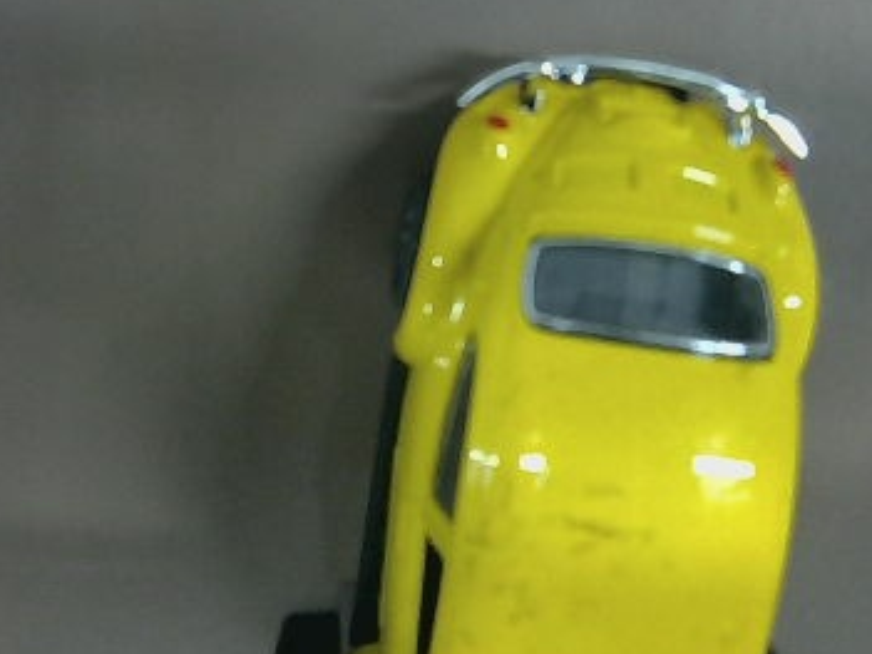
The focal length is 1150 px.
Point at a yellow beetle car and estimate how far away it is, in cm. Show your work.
Pixel: (607, 327)
Endpoints: (394, 445), (790, 505)
Apparent size = √((790 − 394)² + (505 − 445)²) = 401 px
Real size ≈ 4.1 cm
Depth = focal length × real size / apparent size = 1150 × 4.1 / 401 = 11.8 cm
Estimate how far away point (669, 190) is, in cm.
12.1
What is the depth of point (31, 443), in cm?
15.9
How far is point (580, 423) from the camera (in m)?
0.114
